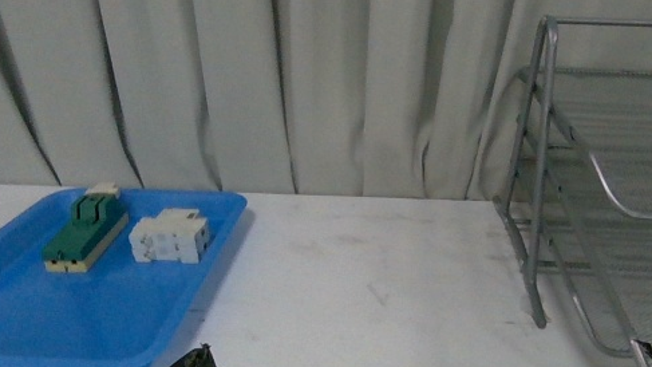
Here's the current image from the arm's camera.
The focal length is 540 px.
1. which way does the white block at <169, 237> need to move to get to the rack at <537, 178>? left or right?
right
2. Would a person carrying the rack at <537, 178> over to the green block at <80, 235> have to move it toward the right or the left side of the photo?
left
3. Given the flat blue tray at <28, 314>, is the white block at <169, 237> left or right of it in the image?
right
